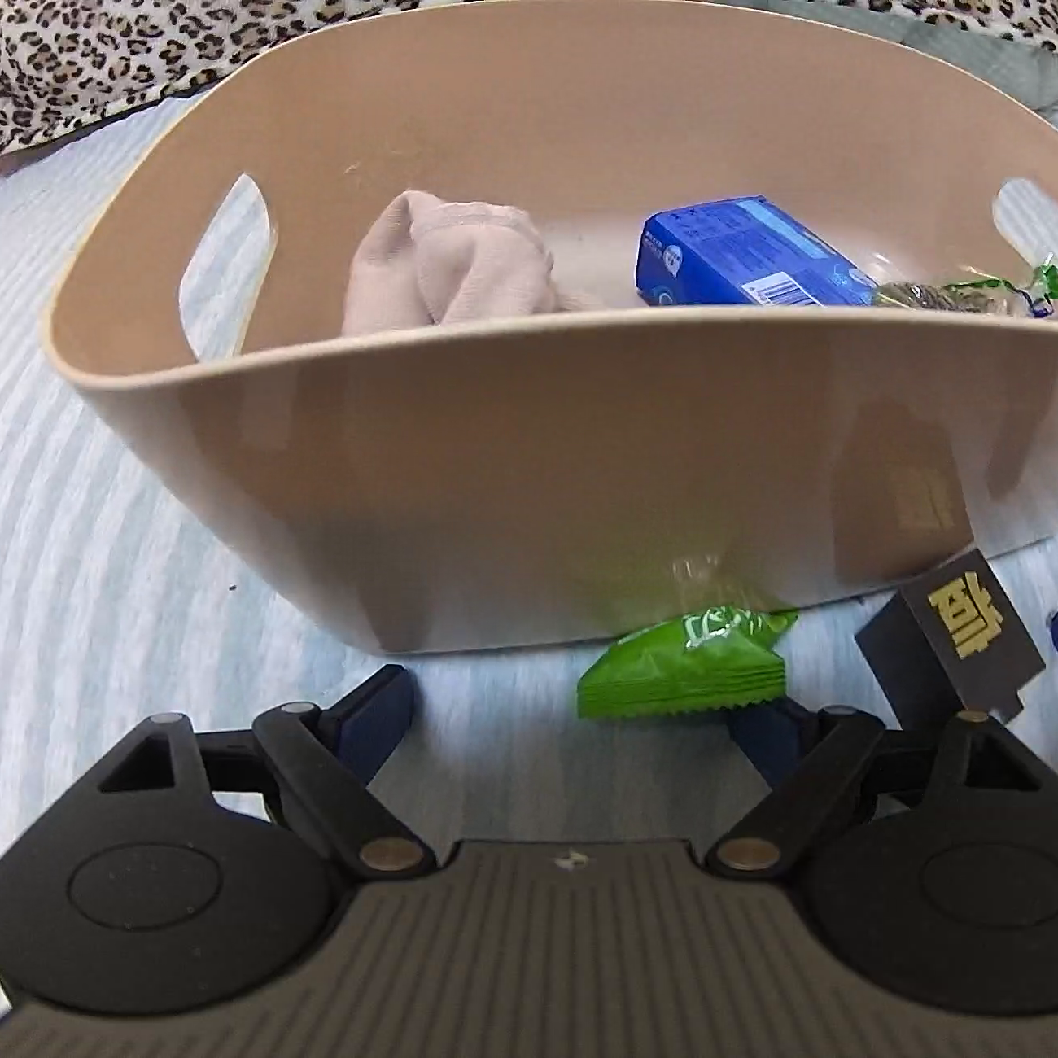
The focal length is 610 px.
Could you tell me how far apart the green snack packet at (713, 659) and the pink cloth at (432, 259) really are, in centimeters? approximately 11.0 cm
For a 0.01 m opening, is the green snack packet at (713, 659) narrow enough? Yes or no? no
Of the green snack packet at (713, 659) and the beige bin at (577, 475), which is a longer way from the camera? the green snack packet
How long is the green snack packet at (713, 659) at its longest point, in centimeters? approximately 4.1 cm
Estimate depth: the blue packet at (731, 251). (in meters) approximately 0.196 m
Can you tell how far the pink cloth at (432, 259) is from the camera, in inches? approximately 5.1 in
